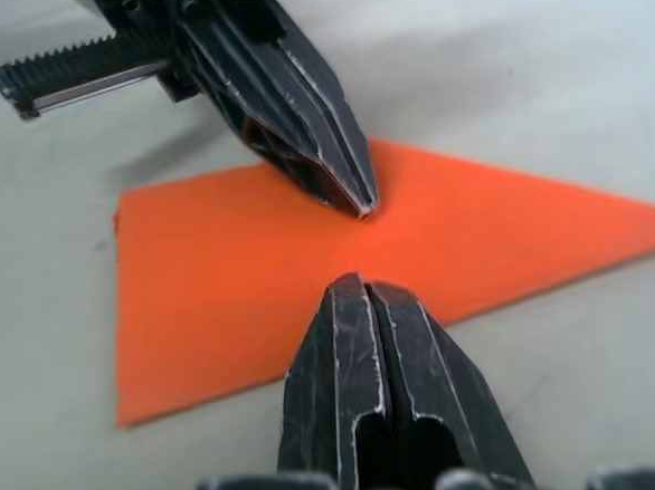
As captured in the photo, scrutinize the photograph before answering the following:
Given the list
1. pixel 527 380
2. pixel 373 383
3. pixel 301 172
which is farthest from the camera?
pixel 301 172

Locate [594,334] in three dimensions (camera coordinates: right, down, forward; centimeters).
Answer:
(6.0, 2.0, 9.6)

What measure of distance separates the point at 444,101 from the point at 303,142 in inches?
2.23

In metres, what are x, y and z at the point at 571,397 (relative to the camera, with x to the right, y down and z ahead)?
(0.049, 0.031, 0.087)

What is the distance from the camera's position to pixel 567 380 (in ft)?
0.294

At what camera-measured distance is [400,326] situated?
7.3 centimetres

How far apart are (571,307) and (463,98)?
0.248 ft

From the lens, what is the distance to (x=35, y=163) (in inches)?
5.45

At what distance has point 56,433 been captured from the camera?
90 mm

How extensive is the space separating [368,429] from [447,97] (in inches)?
4.55

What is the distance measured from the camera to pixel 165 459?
8.5 cm

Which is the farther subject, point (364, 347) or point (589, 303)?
point (589, 303)

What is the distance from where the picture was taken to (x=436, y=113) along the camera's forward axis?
0.137 m

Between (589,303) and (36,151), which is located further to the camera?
(36,151)

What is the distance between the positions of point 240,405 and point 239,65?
8.3 centimetres

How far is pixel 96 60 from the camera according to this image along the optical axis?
0.119 metres

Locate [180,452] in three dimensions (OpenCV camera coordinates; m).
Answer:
(-0.029, 0.040, 0.086)

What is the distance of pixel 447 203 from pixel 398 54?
0.071m

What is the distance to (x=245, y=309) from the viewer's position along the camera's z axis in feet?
0.347

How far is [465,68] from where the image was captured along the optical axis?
0.150m

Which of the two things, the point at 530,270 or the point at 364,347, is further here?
the point at 530,270

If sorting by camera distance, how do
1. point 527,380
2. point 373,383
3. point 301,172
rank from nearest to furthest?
point 373,383, point 527,380, point 301,172

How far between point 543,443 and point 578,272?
0.141 ft
